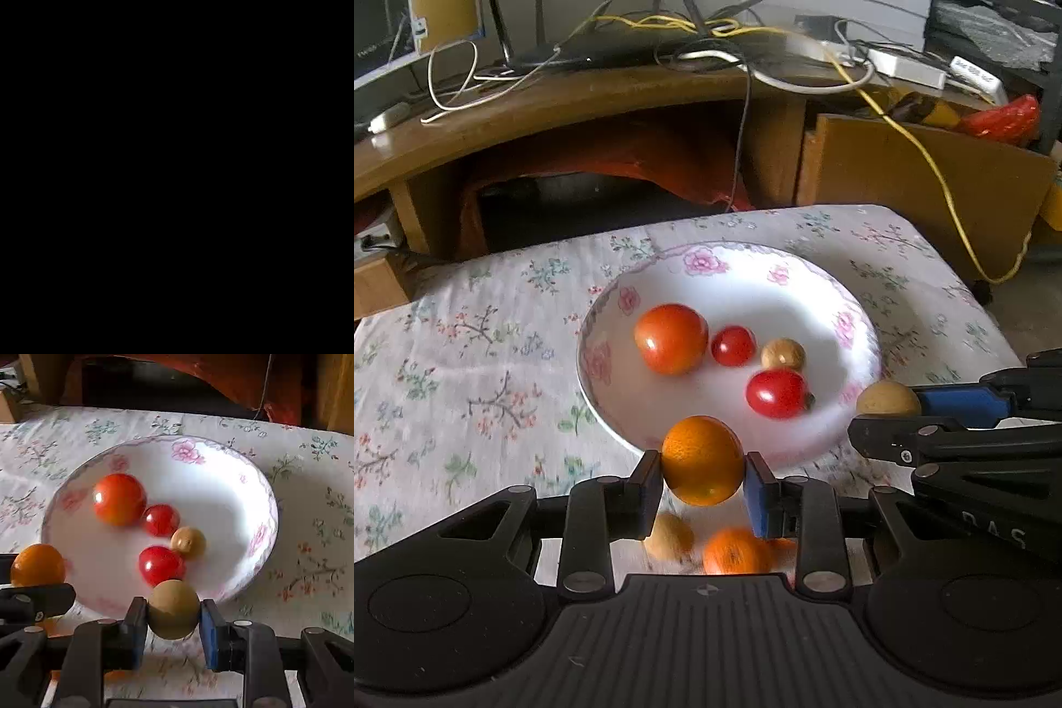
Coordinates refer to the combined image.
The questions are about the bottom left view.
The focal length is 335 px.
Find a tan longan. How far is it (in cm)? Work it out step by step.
Location: (188, 542)
Opposite edges: (175, 532), (203, 553)
Size in the image = √((203 − 175)² + (553 − 532)²) = 35 px
Real size ≈ 2.5 cm
Distance = focal length × real size ÷ size in the image = 335 × 2.5 ÷ 35 = 23.9 cm
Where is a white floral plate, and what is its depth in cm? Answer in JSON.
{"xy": [262, 505], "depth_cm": 25.0}
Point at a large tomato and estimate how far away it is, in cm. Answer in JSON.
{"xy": [120, 499], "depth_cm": 25.6}
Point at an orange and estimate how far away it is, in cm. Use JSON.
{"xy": [38, 565], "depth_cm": 17.5}
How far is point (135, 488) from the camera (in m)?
0.259
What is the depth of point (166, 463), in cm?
30.8
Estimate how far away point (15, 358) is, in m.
0.433
